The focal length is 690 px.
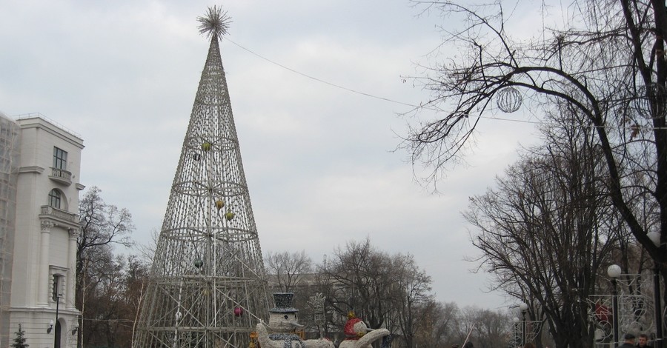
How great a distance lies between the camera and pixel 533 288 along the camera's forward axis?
21875mm

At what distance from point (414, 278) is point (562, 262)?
103 feet

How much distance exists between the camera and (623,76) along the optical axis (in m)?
8.78

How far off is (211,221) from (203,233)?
1.47ft

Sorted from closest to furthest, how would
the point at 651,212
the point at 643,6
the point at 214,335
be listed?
the point at 643,6, the point at 651,212, the point at 214,335

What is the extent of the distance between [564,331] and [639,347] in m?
13.4

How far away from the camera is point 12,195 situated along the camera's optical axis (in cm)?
3850

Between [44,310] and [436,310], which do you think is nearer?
[44,310]

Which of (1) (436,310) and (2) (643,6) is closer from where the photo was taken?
(2) (643,6)

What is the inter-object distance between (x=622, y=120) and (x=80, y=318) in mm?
43931

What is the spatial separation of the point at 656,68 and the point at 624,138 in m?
1.08

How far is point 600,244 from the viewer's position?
2427cm

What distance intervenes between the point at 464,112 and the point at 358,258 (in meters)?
37.6

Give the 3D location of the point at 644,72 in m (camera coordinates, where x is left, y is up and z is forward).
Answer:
(-3.99, 1.30, 8.83)

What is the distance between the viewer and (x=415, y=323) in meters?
50.8

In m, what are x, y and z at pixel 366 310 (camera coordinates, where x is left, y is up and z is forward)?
(-2.22, -9.20, 46.25)

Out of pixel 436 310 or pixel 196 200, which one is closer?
pixel 196 200

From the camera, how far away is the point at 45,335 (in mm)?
37812

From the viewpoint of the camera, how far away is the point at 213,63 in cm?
2239

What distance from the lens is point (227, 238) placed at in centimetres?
2084

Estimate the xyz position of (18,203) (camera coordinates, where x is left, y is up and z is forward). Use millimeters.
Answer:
(17823, -1658, 38938)

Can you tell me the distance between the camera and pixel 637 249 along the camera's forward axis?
27062 millimetres

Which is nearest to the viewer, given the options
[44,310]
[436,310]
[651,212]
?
[651,212]
